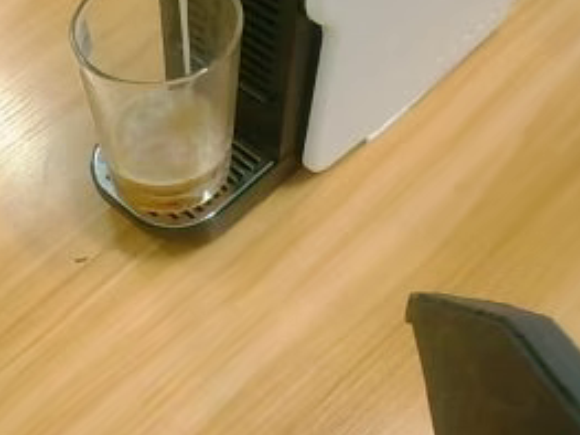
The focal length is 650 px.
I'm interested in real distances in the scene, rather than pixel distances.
Say how far the spot at pixel (270, 327) is from the spot at pixel (574, 93).
Straight line: 23.6 centimetres.
Not the pixel distance, the real one: how far is the spot at pixel (254, 67) from the spot at pixel (444, 369)?
My estimate is 24.8 centimetres.
Assess if the spot at pixel (323, 133) is at a larger distance from the camera than the spot at pixel (574, 93). Reply YES or NO.
NO
In this photo, does the spot at pixel (254, 67) lie less than 80 centimetres from the point the shot was taken from? Reply YES or NO.
YES
Depth-wise, the spot at pixel (270, 327) or the spot at pixel (444, 369): which comes first?
That would be the spot at pixel (444, 369).
